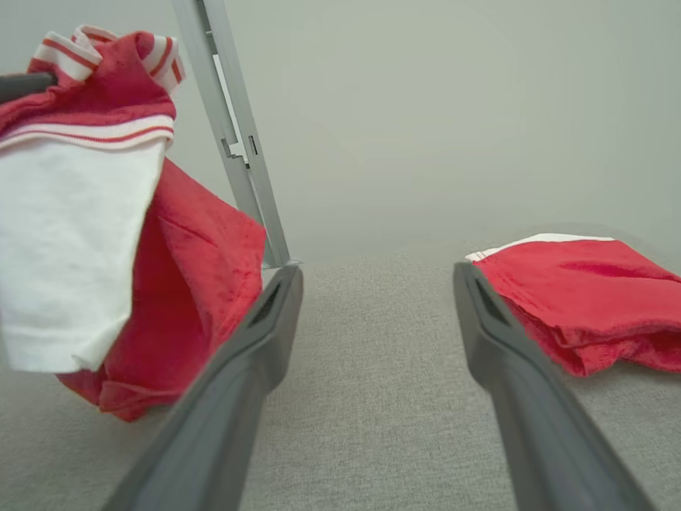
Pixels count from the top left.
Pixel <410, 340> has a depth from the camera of 32.0 centimetres.
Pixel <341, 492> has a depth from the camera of 22.3 centimetres.
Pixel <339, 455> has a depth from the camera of 24.2 centimetres.
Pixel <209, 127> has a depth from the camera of 71.2 centimetres.
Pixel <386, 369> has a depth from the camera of 29.7 centimetres.
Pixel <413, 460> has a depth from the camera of 23.0 centimetres.
